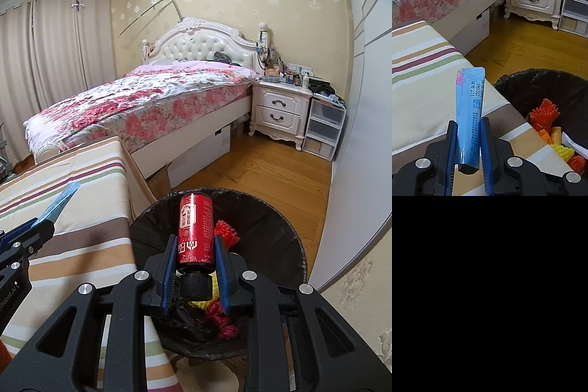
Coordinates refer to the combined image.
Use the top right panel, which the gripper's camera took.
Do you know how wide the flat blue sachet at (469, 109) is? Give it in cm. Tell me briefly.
Maybe 1.6 cm.

